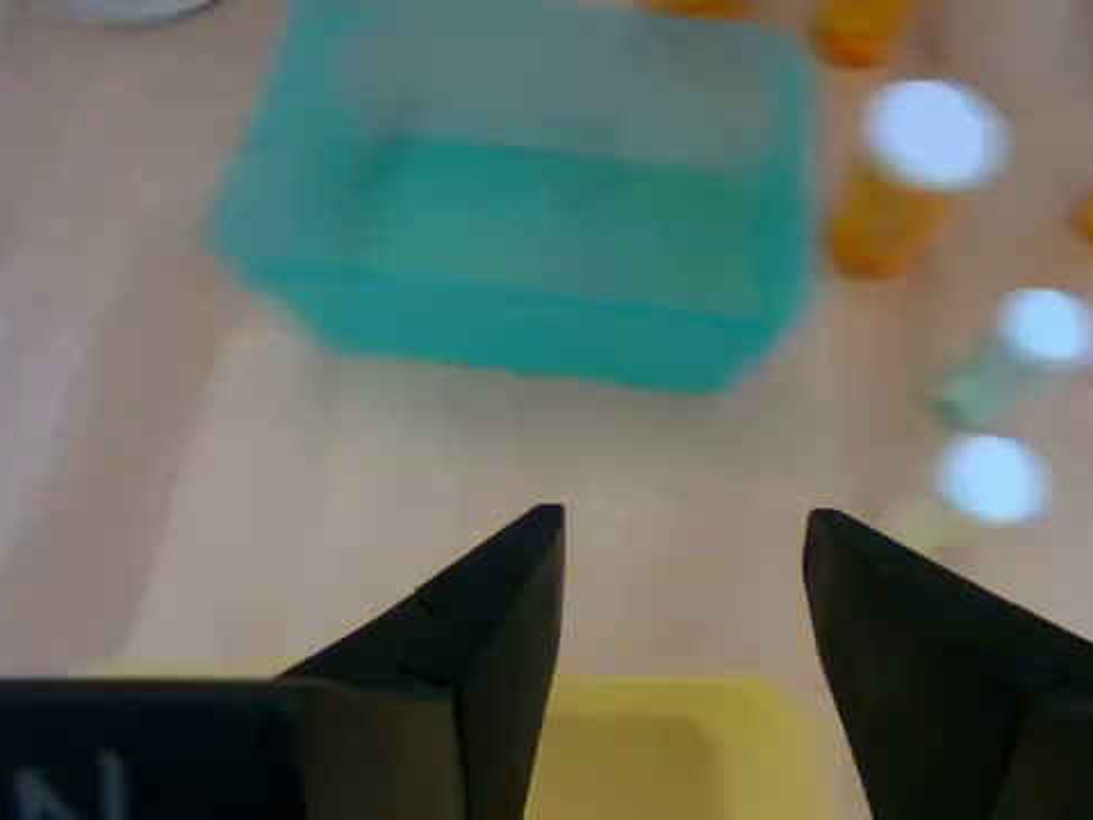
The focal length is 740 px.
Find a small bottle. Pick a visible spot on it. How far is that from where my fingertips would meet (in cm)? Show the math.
Where the fingertips would meet: at (689, 548), depth ≈ 11.0 cm
Small bottle: at (1041, 345), depth ≈ 23.2 cm
Ahead = object depth - fingertip depth = 23.2 - 11.0 = 12.2 cm
Right of the fingertips ≈ 12.3 cm
Down from the fingertips ≈ -4.2 cm
Straight-line distance = √(ahead² + right² + down²) = √(12.2² + 12.3² + (-4.2)²) = 17.8 cm
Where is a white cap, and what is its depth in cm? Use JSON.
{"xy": [937, 133], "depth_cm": 25.8}
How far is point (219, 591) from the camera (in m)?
0.245
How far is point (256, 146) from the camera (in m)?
0.237
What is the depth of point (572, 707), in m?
0.238
